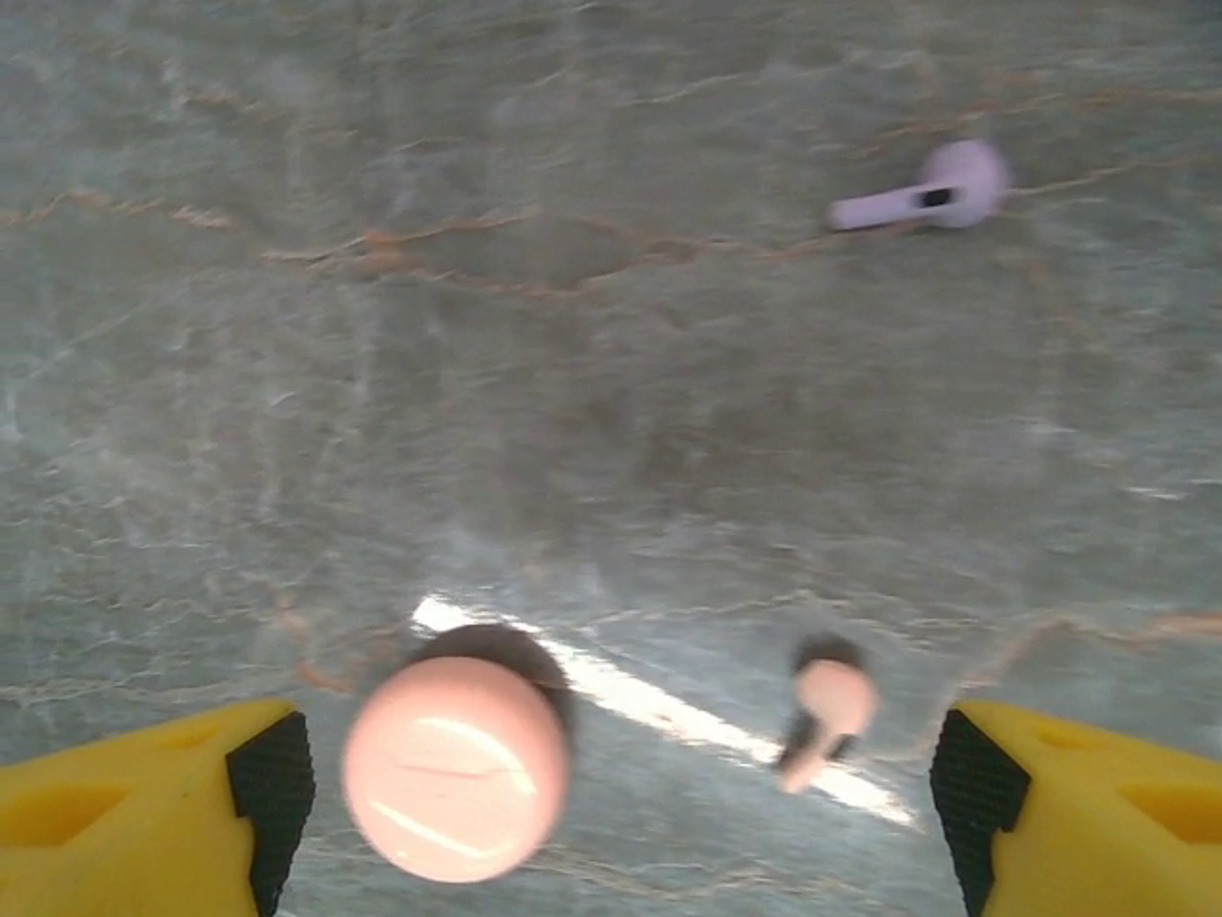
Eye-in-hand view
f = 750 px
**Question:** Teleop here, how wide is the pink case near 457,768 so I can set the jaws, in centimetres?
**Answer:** 4.9 centimetres

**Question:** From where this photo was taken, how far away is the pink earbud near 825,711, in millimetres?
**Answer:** 159 millimetres

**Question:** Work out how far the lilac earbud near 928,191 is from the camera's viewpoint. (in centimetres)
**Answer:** 14.4 centimetres

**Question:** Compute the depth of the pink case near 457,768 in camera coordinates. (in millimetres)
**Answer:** 156 millimetres

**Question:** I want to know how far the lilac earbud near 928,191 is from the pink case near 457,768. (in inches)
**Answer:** 5.9 inches

